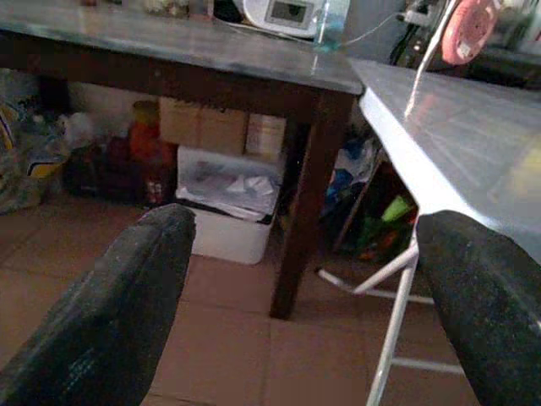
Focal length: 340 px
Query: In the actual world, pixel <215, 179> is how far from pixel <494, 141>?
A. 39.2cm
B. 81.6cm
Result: B
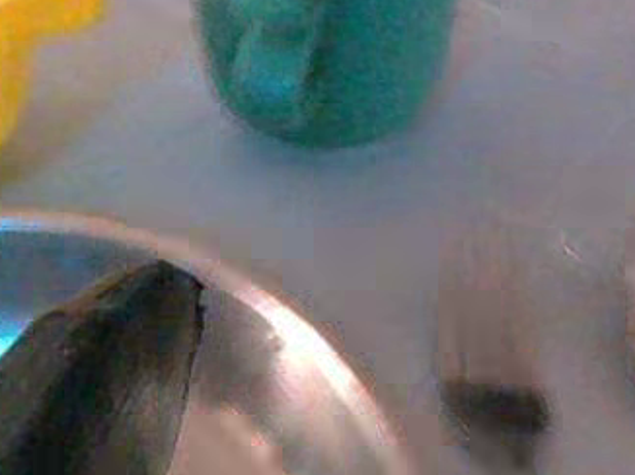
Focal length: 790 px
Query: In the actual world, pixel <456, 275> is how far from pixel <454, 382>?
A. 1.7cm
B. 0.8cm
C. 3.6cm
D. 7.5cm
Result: C
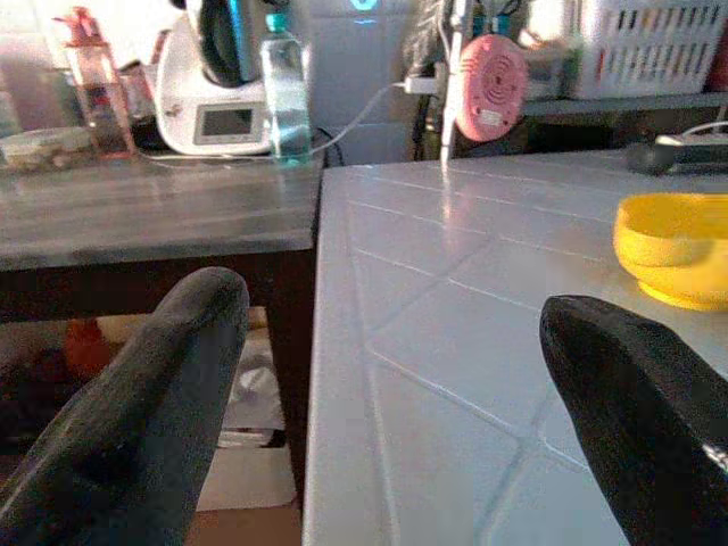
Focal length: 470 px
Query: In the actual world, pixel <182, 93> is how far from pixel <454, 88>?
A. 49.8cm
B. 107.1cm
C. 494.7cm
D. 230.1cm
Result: A
